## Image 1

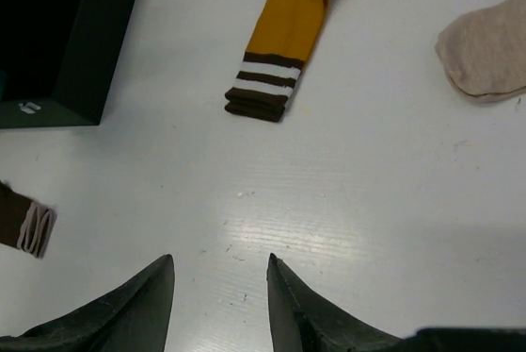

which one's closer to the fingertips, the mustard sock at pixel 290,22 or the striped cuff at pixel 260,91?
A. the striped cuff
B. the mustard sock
A
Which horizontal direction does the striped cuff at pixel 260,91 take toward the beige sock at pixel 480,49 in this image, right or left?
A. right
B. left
A
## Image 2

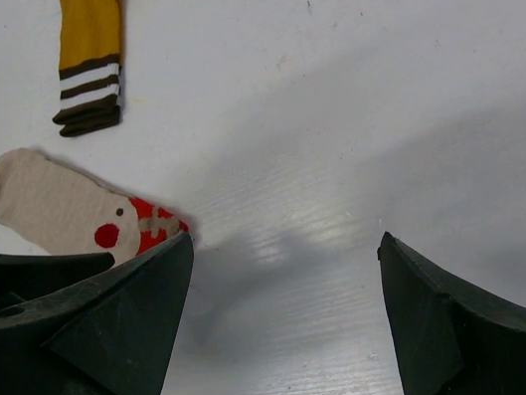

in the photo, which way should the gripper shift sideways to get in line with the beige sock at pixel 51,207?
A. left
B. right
A
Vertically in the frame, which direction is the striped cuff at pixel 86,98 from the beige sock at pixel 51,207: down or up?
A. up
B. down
A
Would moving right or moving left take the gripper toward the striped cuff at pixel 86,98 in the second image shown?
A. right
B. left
B
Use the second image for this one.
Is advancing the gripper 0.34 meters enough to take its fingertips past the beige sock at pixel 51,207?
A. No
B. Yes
B
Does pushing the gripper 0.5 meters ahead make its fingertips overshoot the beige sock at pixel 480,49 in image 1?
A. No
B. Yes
B
